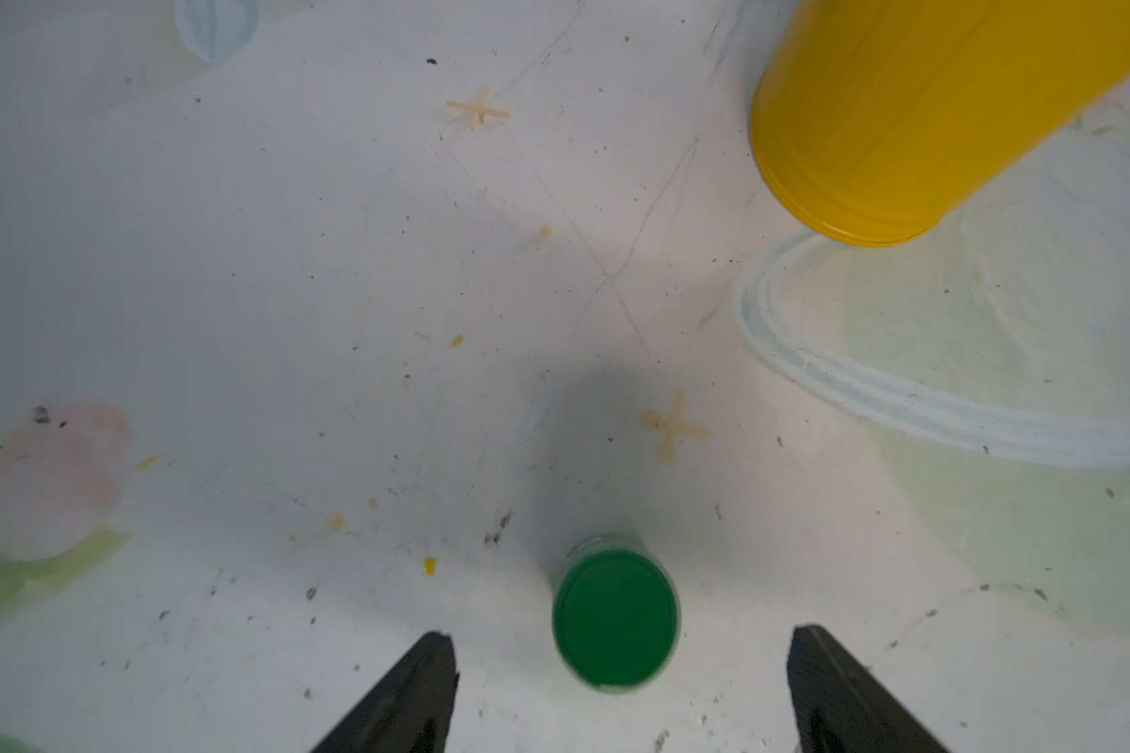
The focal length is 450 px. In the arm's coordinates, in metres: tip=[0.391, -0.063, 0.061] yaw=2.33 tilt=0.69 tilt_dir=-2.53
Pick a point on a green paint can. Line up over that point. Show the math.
Green paint can: at (618, 598)
Going straight down, the gripper lands at: (614, 610)
Gap right in the picture ≈ 0.001 m
Gap up in the picture ≈ 0.002 m
Picture right, in the arm's axes = (cos(yaw), sin(yaw)) = (cos(2.33), sin(2.33)) = (-0.688, 0.725)
Picture up, in the arm's axes = (-sin(yaw), cos(yaw)) = (-0.725, -0.688)
Move = gap right * picture right + gap up * picture up = 0.001 * (-0.688, 0.725) + 0.002 * (-0.725, -0.688) = (-0.002, -0.001) m
Goal = tip + move = (0.391, -0.063) + (-0.002, -0.001) = (0.389, -0.064) m
Length of the move = sqrt((-0.002)^2 + (-0.001)^2) = 0.002 m
Lined up before the move (within 0.02 m)? 0.002 < 0.02, so yes
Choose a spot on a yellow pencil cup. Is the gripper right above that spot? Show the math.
Yellow pencil cup: at (943, 55)
Going straight down, the gripper lands at: (614, 610)
Gap right in the picture ≈ 0.073 m
Gap up in the picture ≈ 0.120 m
Picture right, in the arm's axes = (cos(yaw), sin(yaw)) = (cos(2.33), sin(2.33)) = (-0.688, 0.725)
Picture up, in the arm's axes = (-sin(yaw), cos(yaw)) = (-0.725, -0.688)
Move = gap right * picture right + gap up * picture up = 0.073 * (-0.688, 0.725) + 0.120 * (-0.725, -0.688) = (-0.137, -0.030) m
Goal = tip + move = (0.391, -0.063) + (-0.137, -0.030) = (0.254, -0.093) m
Length of the move = sqrt((-0.137)^2 + (-0.030)^2) = 0.140 m
Lined up (within 0.02 m)? 0.140 >= 0.02, so no
